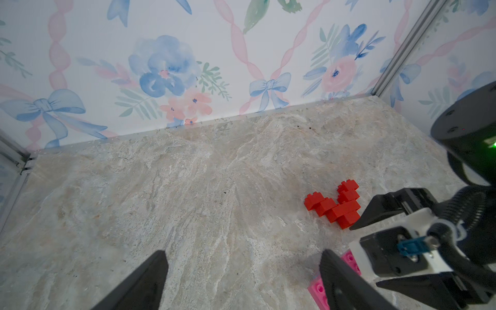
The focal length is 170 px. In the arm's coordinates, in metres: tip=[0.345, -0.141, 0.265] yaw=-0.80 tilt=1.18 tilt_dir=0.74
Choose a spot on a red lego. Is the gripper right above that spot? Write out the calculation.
Red lego: pixel (314, 198)
Spot straight below the gripper: (234, 297)
Error right in the image ≈ 0.165 m
Error up in the image ≈ 0.157 m
Image right, in the arm's axes = (cos(yaw), sin(yaw)) = (cos(-0.80), sin(-0.80)) = (0.697, -0.717)
Image up, in the arm's axes = (-sin(yaw), cos(yaw)) = (0.717, 0.697)
Move = error right × image right + error up × image up = 0.165 × (0.697, -0.717) + 0.157 × (0.717, 0.697) = (0.228, -0.009) m
New position = tip + move = (0.345, -0.141) + (0.228, -0.009) = (0.573, -0.150) m
Distance to move = √(0.228² + (-0.009)²) = 0.228 m
Lined up (within 0.02 m)? 0.228 ≥ 0.02, so no
